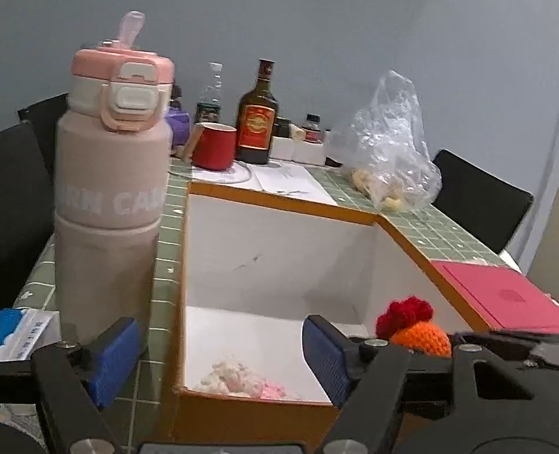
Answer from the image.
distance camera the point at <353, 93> about 1211 millimeters
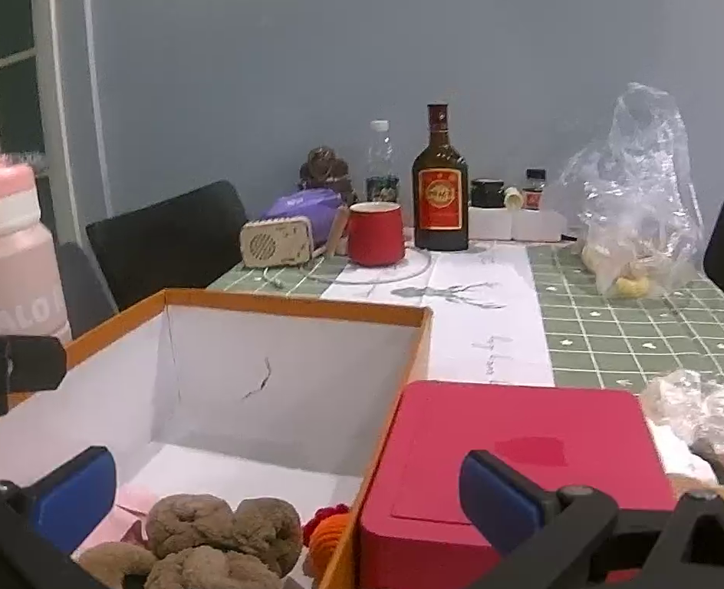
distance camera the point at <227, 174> about 1205 millimeters
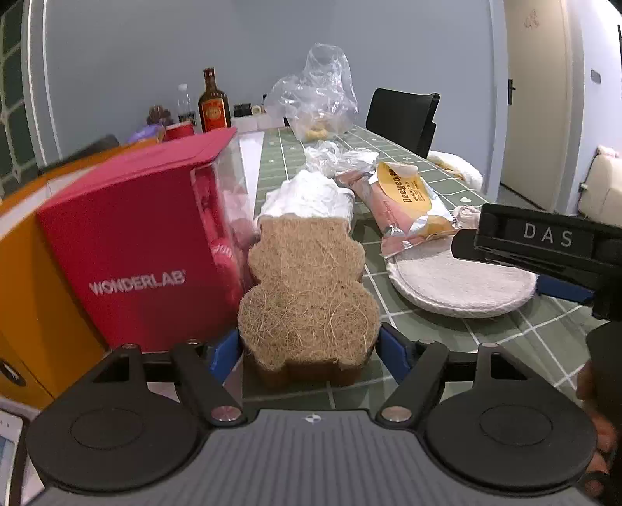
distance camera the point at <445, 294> about 189 millimeters
